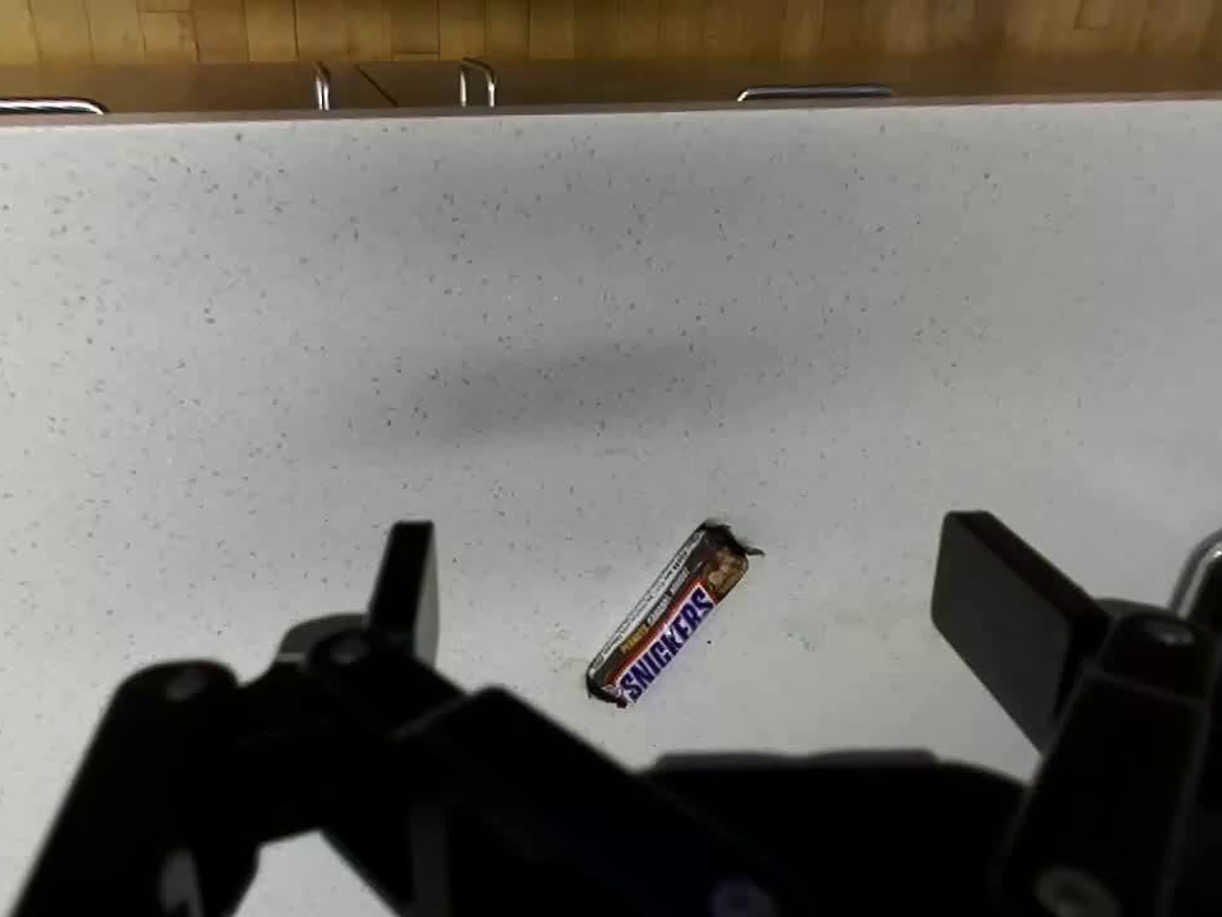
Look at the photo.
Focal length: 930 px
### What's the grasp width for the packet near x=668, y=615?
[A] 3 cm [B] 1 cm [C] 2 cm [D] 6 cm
A

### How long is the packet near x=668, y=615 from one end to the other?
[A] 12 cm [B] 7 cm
A

